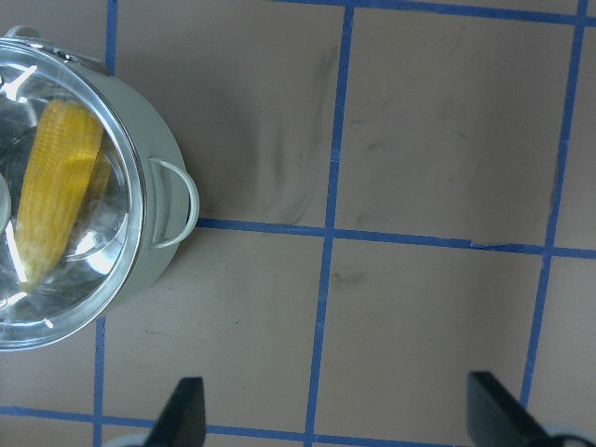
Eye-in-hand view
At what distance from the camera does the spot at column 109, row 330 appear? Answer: It's roughly 0.481 m from the lens.
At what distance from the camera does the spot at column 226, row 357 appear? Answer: It's roughly 0.483 m from the lens.
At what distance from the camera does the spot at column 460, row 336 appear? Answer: It's roughly 0.476 m from the lens.
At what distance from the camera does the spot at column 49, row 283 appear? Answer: It's roughly 0.401 m from the lens.
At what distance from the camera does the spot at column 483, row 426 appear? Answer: It's roughly 0.133 m from the lens.
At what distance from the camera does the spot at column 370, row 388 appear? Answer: It's roughly 0.485 m from the lens.
